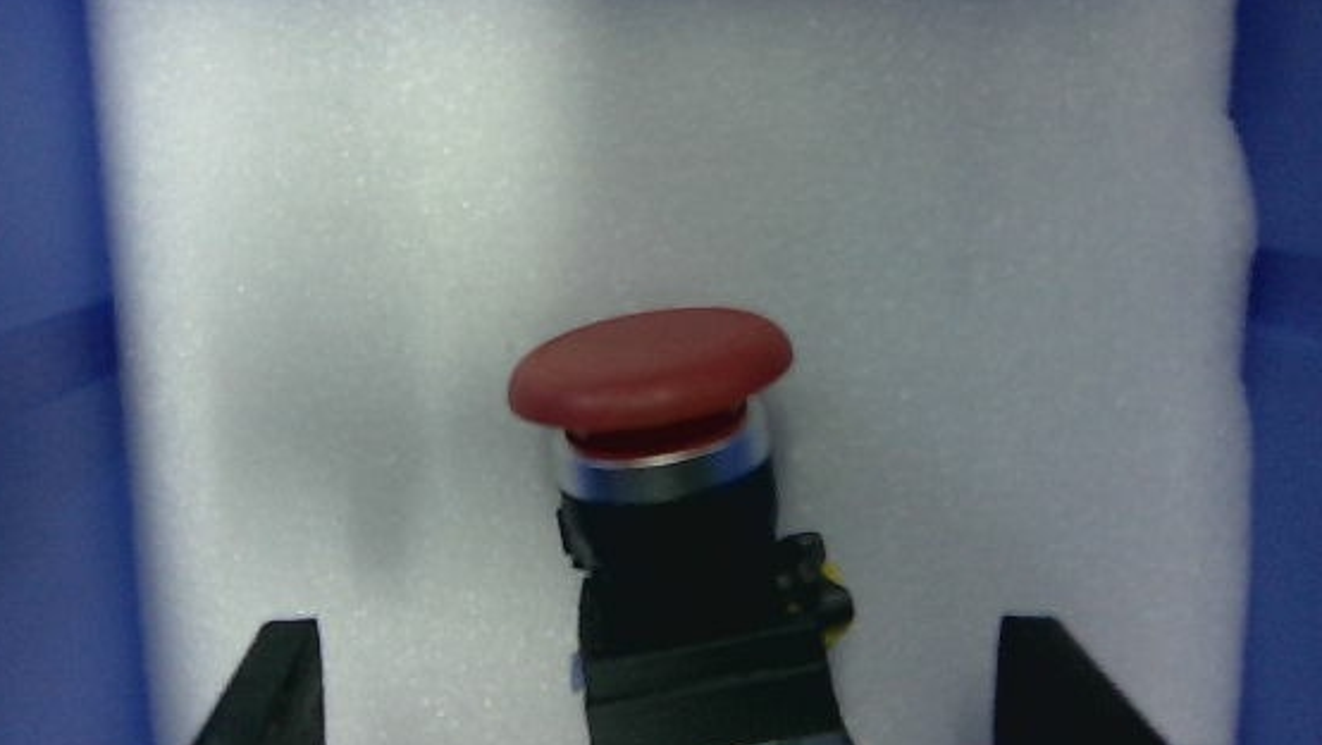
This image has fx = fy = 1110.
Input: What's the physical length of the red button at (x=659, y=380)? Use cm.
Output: 3.7cm.
